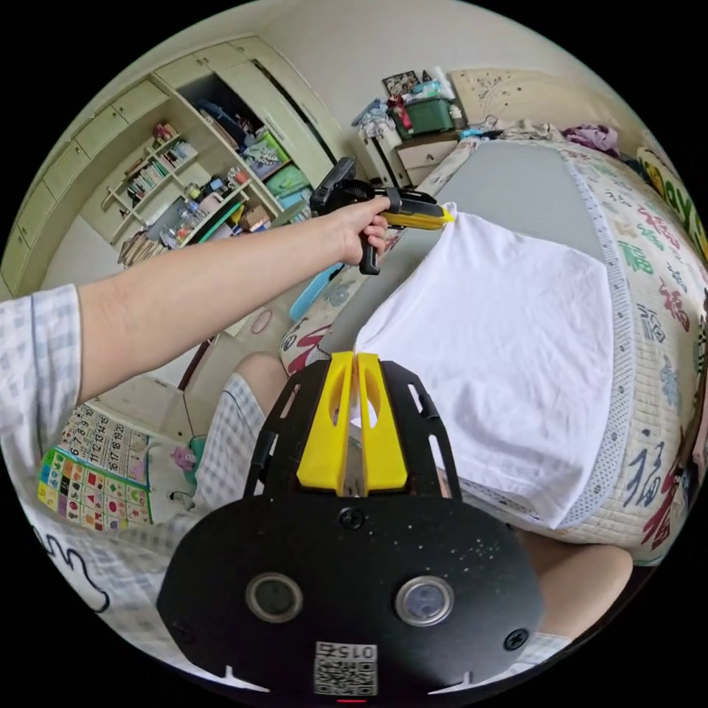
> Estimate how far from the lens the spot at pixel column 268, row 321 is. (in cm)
206.5 centimetres.
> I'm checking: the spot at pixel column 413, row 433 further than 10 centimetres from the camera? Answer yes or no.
No.
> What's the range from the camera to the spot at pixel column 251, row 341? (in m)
2.049 metres.
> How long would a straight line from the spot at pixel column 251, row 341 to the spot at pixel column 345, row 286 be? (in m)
1.894 metres.
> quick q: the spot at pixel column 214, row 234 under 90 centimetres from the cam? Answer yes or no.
No.
